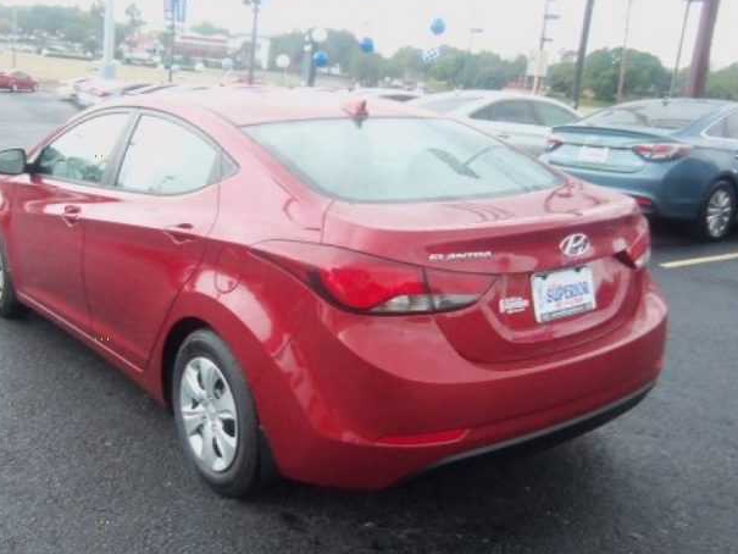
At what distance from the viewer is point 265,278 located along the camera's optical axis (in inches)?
108

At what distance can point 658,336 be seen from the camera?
3.20 metres

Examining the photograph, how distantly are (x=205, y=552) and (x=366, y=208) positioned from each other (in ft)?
4.23

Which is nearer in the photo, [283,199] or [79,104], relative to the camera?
[283,199]

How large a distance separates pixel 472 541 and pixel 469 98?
374 inches

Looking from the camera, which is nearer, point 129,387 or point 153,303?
point 153,303

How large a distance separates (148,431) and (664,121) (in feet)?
22.2

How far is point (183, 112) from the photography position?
3.58 metres

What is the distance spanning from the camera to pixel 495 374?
2.64 meters

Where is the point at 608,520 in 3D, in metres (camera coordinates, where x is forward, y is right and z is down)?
(3.07, 0.89, 0.91)

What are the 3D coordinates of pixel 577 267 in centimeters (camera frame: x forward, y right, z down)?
(289, 73, -3)

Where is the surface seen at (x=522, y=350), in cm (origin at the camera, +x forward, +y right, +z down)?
(272, 51, 24)

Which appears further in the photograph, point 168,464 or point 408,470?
point 168,464

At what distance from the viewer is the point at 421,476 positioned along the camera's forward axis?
263 cm

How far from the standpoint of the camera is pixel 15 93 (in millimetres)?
48187

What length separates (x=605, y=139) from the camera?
8.26 meters

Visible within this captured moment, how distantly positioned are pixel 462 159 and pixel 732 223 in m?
6.35

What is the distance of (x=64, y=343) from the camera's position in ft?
15.4

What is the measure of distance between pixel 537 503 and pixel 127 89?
105 feet

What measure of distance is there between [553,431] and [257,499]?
1.13 meters

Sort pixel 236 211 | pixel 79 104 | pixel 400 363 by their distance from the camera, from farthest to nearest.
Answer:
pixel 79 104 → pixel 236 211 → pixel 400 363

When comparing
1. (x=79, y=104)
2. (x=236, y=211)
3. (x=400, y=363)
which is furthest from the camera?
(x=79, y=104)

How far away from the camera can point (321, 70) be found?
53.4 meters
